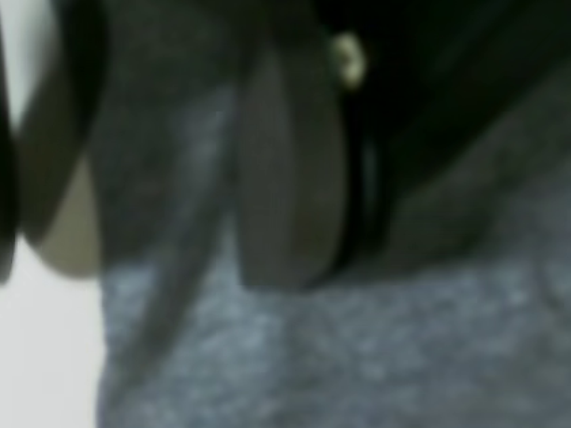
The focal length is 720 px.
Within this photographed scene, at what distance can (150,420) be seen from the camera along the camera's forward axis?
11.0 cm

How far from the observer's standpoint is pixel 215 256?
0.109 metres

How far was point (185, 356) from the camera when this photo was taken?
111 millimetres

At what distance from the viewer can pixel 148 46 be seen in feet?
0.334

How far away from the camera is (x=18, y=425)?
11.1 centimetres

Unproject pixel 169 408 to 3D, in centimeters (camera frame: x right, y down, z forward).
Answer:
(-1.7, 3.0, 11.1)

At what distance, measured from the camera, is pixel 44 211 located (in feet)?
0.355

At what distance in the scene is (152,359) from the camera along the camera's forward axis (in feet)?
0.360

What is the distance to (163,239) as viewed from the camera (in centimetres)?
10.8

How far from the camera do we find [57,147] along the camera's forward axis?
10.6 centimetres
